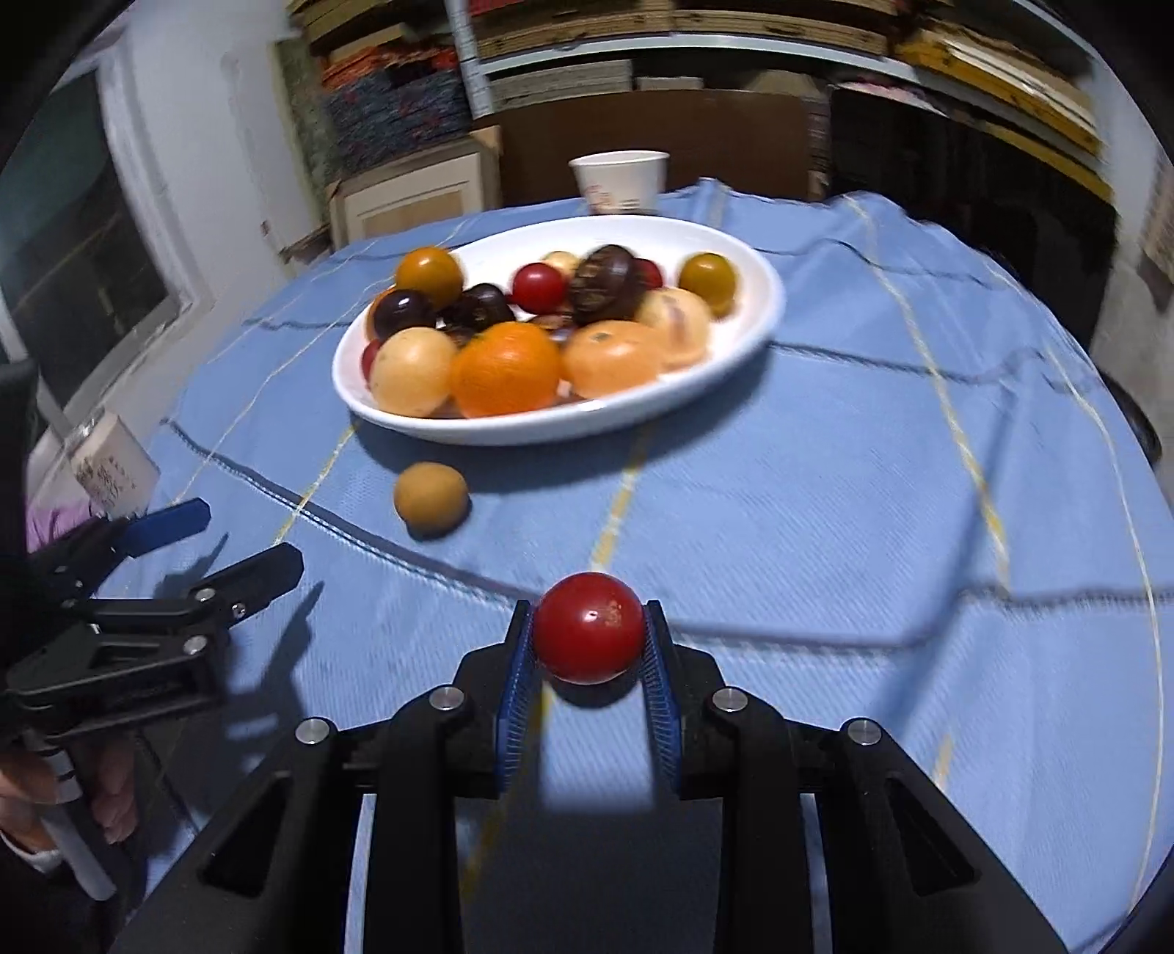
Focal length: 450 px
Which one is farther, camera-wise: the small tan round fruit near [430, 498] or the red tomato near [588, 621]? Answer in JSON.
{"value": "small tan round fruit"}
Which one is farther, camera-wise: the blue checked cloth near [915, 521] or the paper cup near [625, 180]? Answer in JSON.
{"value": "paper cup"}
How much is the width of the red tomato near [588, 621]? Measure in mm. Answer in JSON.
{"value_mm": 27}
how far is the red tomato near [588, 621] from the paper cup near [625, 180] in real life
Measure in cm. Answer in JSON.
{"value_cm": 32.2}
